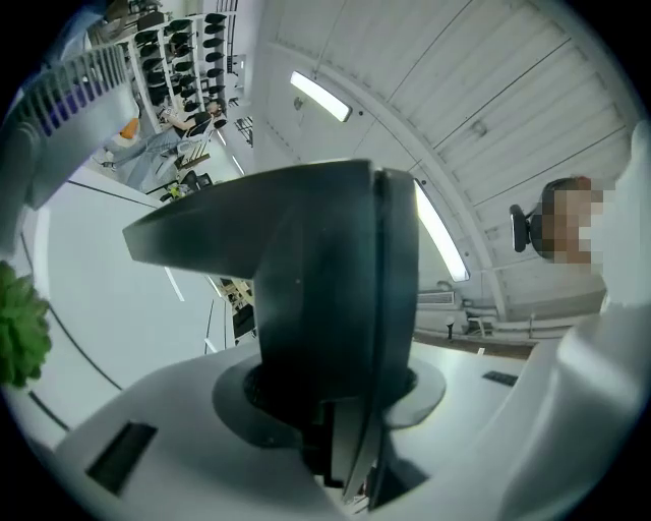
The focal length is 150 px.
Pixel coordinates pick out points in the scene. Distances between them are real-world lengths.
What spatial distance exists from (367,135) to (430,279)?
7.950 ft

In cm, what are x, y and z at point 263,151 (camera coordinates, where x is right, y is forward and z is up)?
(-185.3, 385.1, 328.0)

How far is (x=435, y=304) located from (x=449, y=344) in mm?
830

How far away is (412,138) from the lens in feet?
4.10

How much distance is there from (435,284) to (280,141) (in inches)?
178.25

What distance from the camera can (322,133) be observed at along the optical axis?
2237mm

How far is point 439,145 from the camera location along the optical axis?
118.4 centimetres

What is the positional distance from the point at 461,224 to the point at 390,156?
122.9 centimetres

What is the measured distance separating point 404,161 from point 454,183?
670mm

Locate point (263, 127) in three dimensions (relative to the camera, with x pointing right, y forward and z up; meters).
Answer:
(-1.606, 3.093, 3.447)

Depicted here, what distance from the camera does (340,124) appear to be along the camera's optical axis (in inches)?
74.53

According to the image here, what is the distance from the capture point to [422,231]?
2.01 metres

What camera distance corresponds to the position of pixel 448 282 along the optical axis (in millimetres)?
2044

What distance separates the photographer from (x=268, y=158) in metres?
3.99

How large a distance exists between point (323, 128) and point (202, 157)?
5.04 m

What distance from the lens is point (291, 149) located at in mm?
3097

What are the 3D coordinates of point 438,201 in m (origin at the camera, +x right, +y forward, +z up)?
(1.338, 1.536, 0.704)

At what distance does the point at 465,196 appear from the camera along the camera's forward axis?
127.7 centimetres
